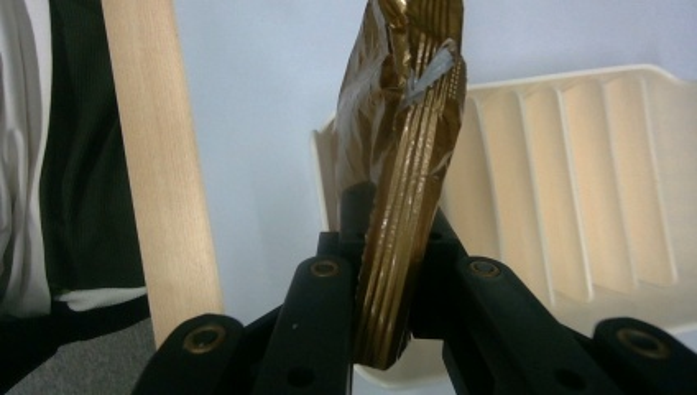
Camera distance of the packet at 403,173?
Options: 2cm | 3cm | 5cm | 7cm

7cm

Measure the straight-line distance from the surface at 91,148 to the packet at 403,173.
Options: 59cm | 31cm

31cm

Let me know how far beyond the surface at 599,223 the surface at 91,148 sits along the viewing direction.
Options: 5cm | 12cm | 18cm | 8cm

8cm

Camera-to-surface at 272,305 range?
Options: 25cm | 83cm | 46cm

25cm

Estimate how far from the lens the surface at 648,162 is.
Options: 8cm | 21cm | 13cm

21cm

